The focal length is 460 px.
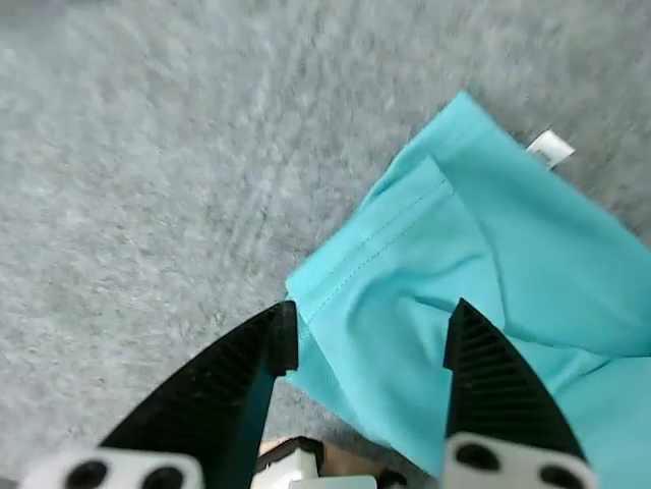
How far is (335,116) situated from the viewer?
182 mm

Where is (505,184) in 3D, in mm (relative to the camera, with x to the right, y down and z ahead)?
(77, -22, 185)

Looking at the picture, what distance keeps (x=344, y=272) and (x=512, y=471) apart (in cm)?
12.5

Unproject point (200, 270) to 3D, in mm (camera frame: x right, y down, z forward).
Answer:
(-50, 14, 206)

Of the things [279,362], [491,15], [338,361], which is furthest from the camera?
[338,361]

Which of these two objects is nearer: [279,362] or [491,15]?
[279,362]

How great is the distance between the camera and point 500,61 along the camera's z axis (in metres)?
0.174

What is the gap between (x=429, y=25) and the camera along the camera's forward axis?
17.1 centimetres

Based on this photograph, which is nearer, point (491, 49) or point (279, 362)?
point (279, 362)

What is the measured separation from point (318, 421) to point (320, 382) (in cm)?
3.0

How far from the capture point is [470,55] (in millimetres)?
174

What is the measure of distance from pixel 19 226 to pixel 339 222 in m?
0.140

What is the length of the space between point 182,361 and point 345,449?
93 mm

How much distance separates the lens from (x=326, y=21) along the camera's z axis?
0.172 m

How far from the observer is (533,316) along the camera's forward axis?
202mm

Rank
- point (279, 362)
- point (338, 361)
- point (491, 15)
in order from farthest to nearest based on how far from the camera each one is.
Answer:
1. point (338, 361)
2. point (491, 15)
3. point (279, 362)

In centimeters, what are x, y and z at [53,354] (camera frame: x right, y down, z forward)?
(-12.6, 5.5, 22.5)

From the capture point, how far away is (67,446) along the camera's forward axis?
0.245 metres

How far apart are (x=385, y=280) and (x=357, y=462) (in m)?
0.107

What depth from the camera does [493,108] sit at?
0.180 metres

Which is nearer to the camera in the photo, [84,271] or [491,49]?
[491,49]

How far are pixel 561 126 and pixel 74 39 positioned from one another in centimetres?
19.1

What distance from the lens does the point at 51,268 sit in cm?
20.9
